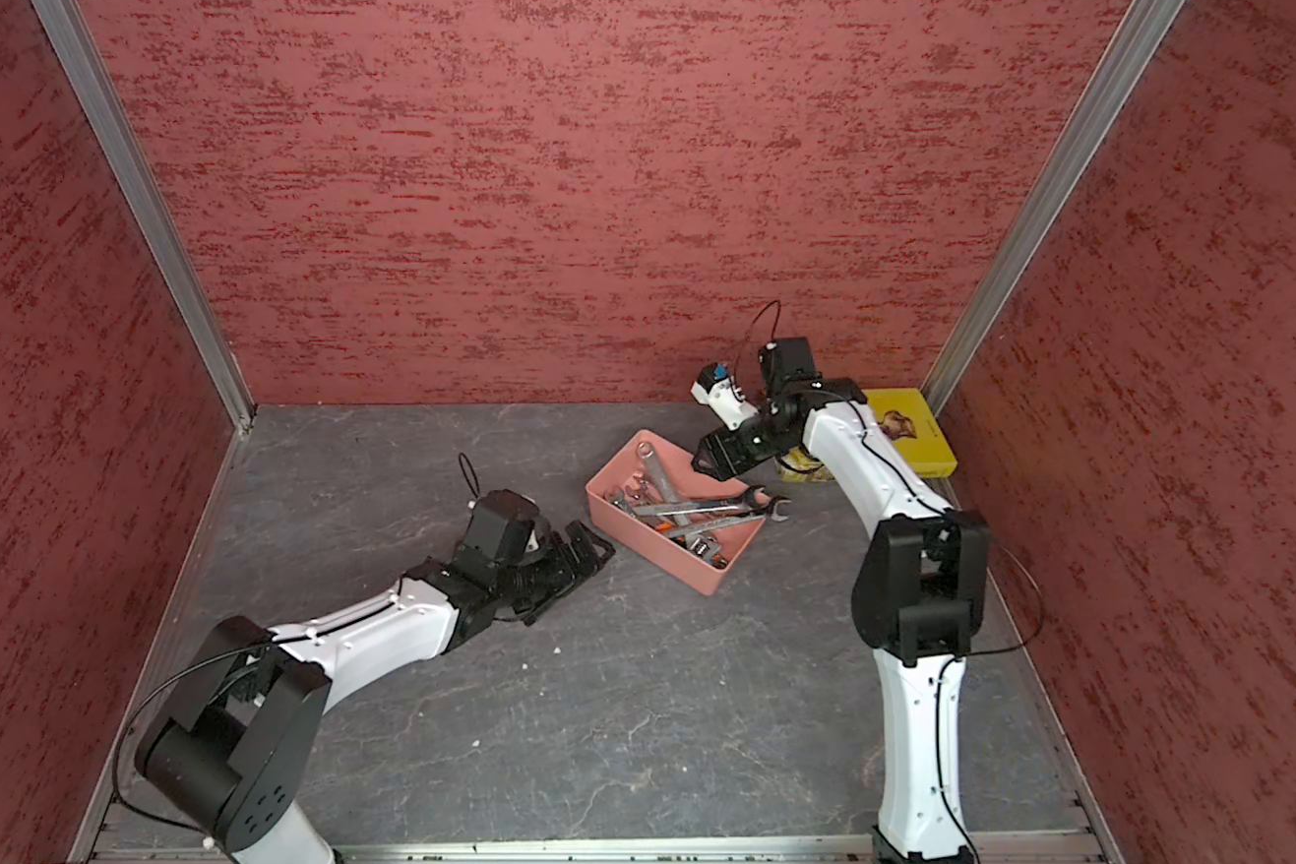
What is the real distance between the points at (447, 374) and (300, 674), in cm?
79.2
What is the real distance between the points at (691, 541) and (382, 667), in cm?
56.6
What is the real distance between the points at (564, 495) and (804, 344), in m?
0.431
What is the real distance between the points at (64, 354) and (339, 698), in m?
0.584
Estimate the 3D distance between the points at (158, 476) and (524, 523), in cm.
61.2
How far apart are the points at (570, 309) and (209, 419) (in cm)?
62.3
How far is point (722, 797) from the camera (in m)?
0.838
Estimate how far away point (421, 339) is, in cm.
115.3
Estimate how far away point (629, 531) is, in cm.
98.1
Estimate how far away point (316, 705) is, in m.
0.467
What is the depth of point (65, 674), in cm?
82.1
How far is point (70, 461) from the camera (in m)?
0.830
